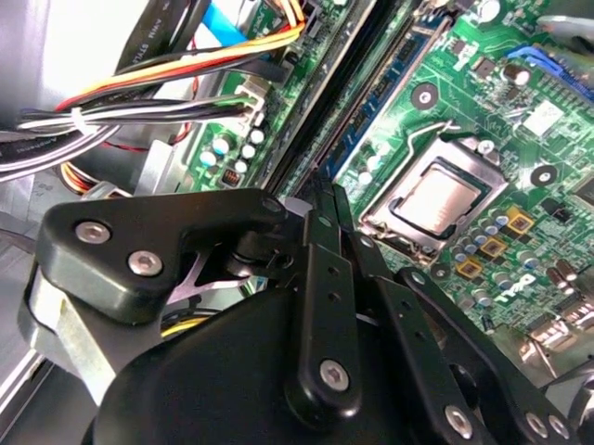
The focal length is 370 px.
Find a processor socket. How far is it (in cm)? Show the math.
Pixel: (423, 208)
Endpoints: (387, 244), (478, 153)
Apparent span = √((478 − 387)² + (244 − 153)²) = 129 px
Real span ≈ 6.5 cm
Distance = focal length × real span / apparent span = 370 × 6.5 / 129 = 18.6 cm
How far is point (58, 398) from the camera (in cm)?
20.1
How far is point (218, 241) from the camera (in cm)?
10.6
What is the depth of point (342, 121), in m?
0.17
